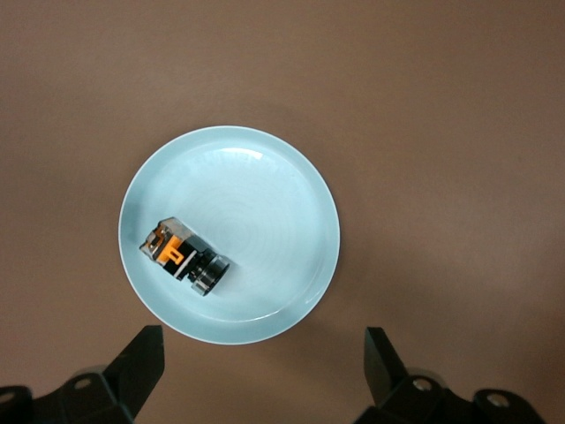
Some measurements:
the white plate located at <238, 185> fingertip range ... 16.2 cm
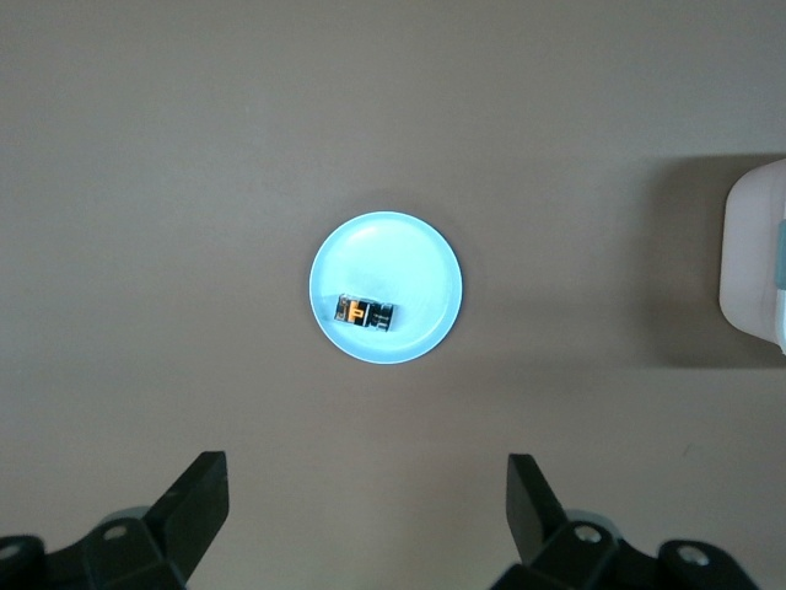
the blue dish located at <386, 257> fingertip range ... 43.7 cm
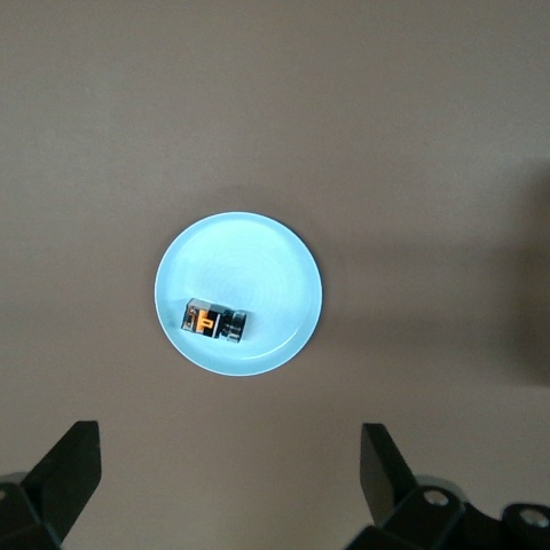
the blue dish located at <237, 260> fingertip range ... 34.6 cm
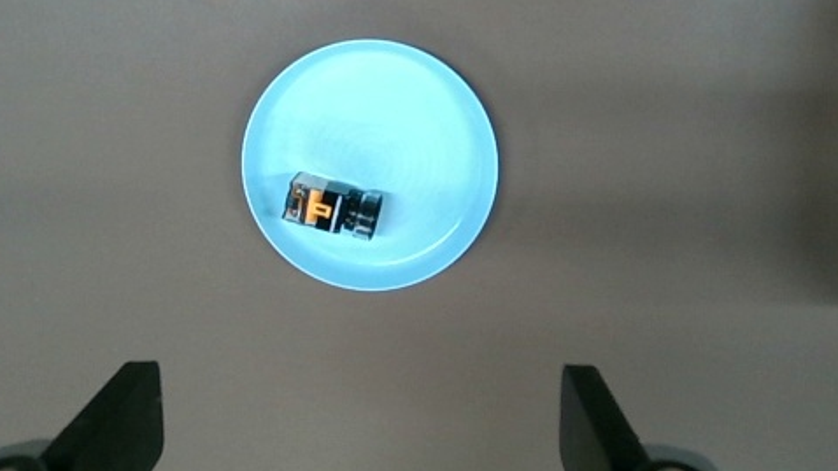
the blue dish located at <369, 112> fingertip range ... 34.4 cm
